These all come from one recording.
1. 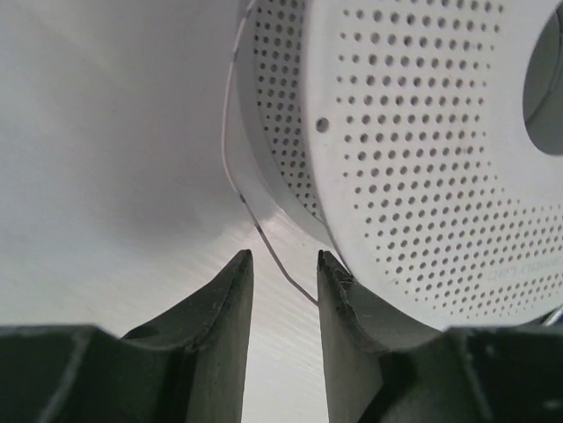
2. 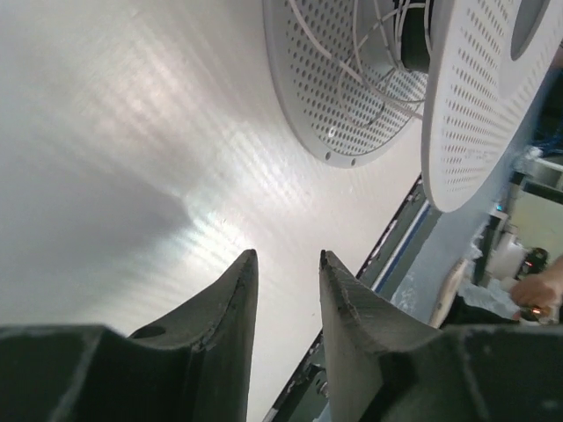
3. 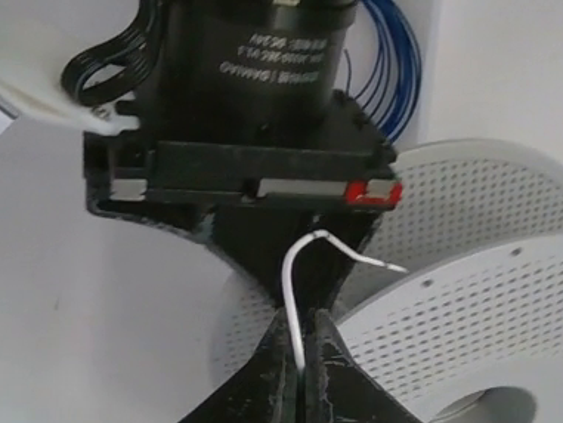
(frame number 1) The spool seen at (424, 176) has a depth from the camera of 0.109 m.
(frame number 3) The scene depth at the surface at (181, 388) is 0.453 m.
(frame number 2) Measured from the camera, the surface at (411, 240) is 0.378 m away.
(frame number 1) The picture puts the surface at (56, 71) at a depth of 0.122 m.
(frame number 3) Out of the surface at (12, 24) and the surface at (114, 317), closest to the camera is the surface at (12, 24).
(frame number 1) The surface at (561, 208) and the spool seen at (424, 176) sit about 0.069 m from each other.
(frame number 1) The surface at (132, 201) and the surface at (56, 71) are 0.050 m apart.
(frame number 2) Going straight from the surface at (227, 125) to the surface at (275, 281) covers 0.105 m.
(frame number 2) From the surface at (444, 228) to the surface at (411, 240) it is 0.137 m.
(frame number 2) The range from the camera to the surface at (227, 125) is 0.140 m.
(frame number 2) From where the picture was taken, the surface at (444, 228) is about 0.488 m away.
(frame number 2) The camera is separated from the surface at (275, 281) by 0.215 m.
